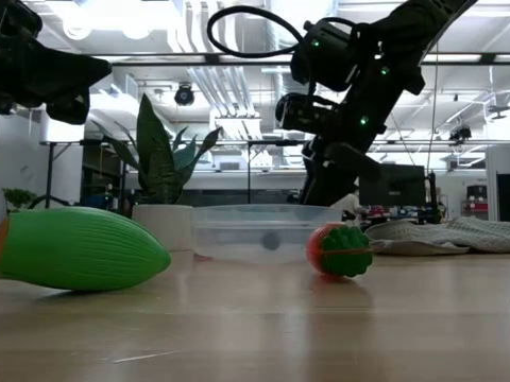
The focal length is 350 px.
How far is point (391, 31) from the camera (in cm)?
38.1
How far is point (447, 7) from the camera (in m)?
0.39
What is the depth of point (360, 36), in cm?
39.2
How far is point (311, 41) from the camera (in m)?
0.40
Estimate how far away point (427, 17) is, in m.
0.38
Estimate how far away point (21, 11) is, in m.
0.38
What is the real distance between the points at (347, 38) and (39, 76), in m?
0.34
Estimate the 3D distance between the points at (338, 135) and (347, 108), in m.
0.03
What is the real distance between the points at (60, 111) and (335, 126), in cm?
33.7
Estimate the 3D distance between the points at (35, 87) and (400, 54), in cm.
39.1
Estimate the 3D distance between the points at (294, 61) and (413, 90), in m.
0.15
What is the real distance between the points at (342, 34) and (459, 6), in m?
0.13
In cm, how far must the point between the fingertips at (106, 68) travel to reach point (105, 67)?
0.4
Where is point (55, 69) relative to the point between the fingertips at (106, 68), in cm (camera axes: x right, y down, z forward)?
-4.5, 0.7, -1.6
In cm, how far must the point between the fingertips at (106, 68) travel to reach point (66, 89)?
5.0
